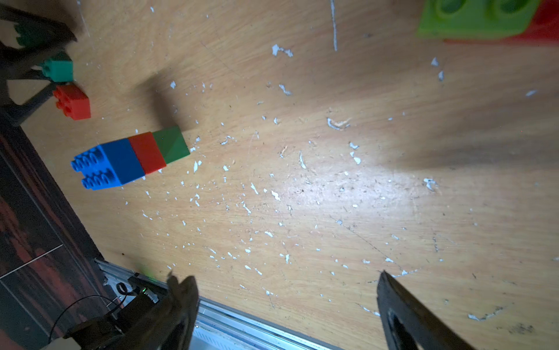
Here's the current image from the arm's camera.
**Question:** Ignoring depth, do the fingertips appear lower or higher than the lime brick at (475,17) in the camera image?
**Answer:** lower

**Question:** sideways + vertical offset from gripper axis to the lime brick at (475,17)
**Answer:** right: 65 millimeters / up: 102 millimeters

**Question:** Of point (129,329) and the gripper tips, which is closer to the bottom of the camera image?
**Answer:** point (129,329)

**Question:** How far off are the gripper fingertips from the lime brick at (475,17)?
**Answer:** about 123 millimeters

